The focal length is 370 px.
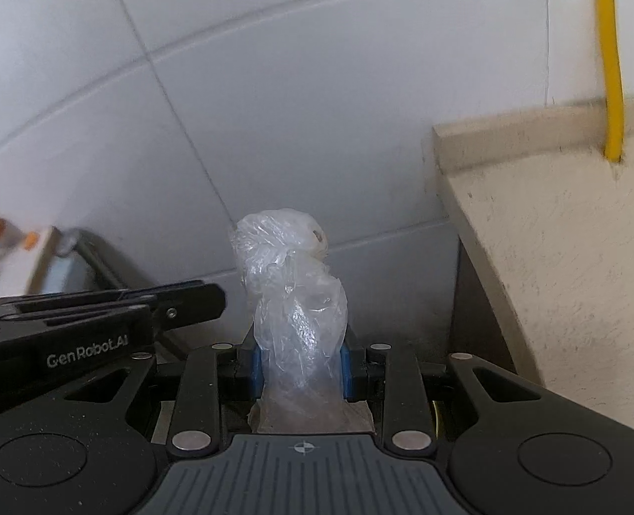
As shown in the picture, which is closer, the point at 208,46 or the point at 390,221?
the point at 208,46

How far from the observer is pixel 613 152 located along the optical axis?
26.4 centimetres

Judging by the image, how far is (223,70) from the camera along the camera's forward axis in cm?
24.9

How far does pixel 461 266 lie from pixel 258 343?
0.35m

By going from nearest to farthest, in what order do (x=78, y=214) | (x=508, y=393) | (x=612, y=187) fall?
(x=508, y=393) < (x=612, y=187) < (x=78, y=214)

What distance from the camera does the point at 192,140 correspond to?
0.29m

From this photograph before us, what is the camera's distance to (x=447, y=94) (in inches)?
10.87

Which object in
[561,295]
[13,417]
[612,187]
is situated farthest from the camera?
[612,187]

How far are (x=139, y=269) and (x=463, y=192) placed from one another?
34.9 cm

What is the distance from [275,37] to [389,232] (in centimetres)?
22.8

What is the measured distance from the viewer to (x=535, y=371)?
0.19 meters

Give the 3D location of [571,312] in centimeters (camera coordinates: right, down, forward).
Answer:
(16.7, 3.7, 20.2)

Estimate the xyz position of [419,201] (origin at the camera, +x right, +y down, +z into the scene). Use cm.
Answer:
(10.2, -5.5, 36.0)

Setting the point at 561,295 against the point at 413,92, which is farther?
the point at 413,92

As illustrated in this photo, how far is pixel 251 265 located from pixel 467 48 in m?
0.24

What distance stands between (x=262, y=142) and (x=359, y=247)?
0.522 feet

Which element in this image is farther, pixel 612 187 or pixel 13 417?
pixel 612 187

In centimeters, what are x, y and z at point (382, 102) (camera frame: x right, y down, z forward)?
(5.4, -12.4, 28.1)

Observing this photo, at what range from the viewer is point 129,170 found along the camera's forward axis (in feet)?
0.99

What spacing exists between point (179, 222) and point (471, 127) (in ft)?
0.94

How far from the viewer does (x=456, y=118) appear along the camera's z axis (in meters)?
0.29

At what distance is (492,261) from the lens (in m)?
0.25

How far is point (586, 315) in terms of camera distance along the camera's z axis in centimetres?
19.7
